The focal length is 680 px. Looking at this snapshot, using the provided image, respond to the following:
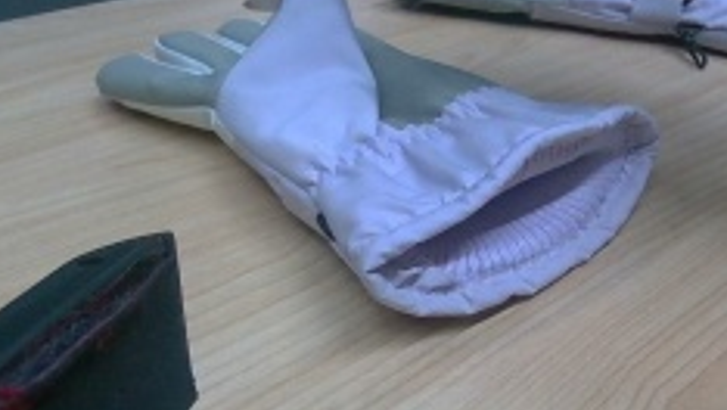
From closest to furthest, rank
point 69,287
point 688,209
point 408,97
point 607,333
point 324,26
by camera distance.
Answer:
point 69,287 < point 607,333 < point 688,209 < point 408,97 < point 324,26

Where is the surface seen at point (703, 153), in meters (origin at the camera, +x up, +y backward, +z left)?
(0.021, -0.261, -0.138)

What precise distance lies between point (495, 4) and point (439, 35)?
40 millimetres

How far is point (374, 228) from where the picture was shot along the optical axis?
0.183 metres

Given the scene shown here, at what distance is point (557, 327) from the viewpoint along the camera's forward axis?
184 millimetres

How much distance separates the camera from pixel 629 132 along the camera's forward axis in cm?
22.5

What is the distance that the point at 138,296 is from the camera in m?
0.080

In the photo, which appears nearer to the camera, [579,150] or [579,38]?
[579,150]

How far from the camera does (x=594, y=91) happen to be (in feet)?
1.038

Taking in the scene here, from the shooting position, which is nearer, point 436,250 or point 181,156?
point 436,250

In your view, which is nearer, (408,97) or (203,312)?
(203,312)

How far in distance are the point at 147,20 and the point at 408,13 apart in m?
0.167

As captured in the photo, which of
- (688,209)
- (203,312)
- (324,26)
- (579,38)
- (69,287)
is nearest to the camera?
(69,287)

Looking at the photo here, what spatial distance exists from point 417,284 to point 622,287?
6.5 centimetres

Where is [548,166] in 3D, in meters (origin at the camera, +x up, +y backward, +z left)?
(0.012, -0.206, -0.058)

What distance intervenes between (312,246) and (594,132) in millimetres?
100

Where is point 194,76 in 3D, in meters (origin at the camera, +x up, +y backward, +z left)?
(0.054, -0.299, 0.070)

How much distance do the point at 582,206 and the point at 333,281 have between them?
0.278 feet

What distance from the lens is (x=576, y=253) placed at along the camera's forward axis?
0.678 ft

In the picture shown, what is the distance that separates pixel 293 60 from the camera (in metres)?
0.265

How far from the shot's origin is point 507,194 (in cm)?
21.8

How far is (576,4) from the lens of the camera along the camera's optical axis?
0.375m

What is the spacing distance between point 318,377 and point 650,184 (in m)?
0.148
